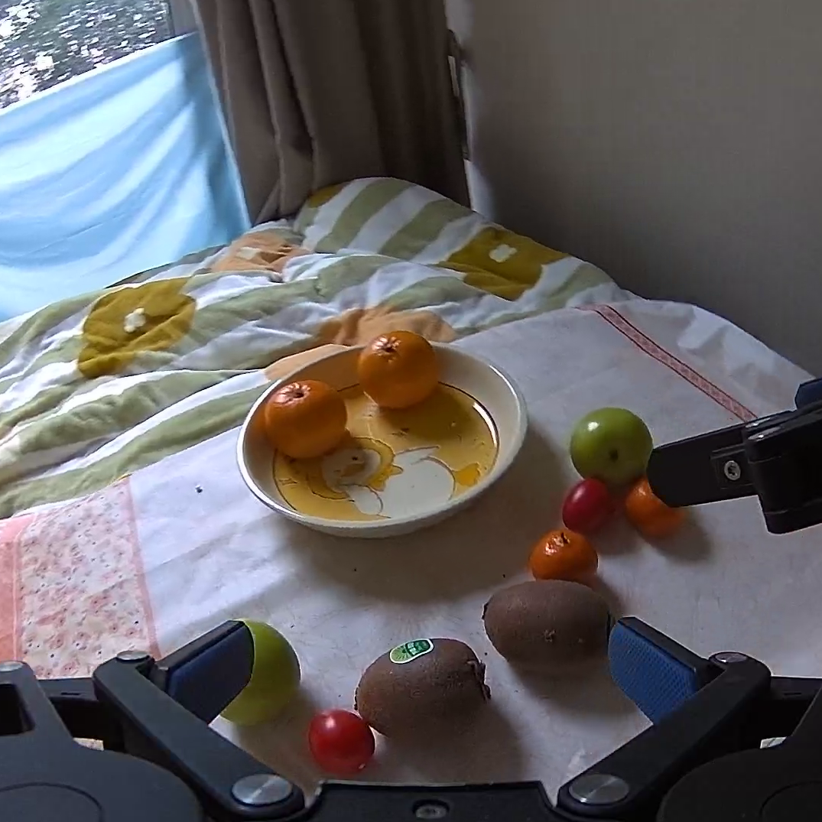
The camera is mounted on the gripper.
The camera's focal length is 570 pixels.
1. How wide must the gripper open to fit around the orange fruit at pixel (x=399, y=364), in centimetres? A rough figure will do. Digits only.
6
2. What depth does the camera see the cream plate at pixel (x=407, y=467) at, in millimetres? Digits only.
391
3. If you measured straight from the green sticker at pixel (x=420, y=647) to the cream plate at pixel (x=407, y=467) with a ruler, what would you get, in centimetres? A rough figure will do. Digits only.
16
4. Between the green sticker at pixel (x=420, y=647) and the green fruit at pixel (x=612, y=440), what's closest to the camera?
green sticker
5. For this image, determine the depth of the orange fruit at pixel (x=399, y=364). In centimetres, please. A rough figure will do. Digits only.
40
